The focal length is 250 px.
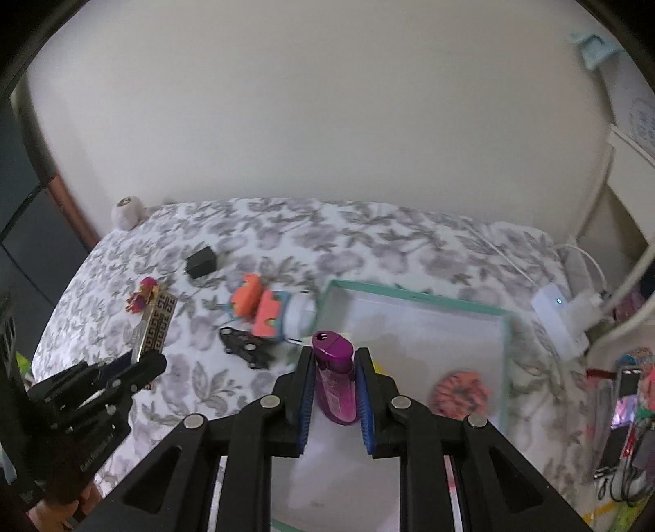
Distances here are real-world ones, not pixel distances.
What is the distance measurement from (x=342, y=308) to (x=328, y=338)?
20.2 cm

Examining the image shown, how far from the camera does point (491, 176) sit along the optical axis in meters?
0.36

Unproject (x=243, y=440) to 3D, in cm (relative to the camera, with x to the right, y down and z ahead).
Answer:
(-2.6, 4.5, 6.1)

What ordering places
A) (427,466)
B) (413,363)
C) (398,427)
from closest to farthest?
1. (427,466)
2. (398,427)
3. (413,363)

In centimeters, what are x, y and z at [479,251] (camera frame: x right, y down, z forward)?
(24.0, -5.9, 35.7)

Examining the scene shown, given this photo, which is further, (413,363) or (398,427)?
(413,363)

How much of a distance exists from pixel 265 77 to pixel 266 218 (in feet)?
0.93

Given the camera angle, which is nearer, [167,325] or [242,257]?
[167,325]

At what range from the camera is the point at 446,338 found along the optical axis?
0.28 meters

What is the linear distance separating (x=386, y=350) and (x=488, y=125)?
0.39 metres

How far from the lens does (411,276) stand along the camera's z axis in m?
0.34

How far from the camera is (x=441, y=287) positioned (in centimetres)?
32.6

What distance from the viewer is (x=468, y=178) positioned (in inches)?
14.82

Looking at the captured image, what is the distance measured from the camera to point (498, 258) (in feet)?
1.12

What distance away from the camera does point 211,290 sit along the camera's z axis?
377 millimetres

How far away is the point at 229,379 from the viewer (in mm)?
285

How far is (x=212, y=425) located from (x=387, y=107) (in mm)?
451
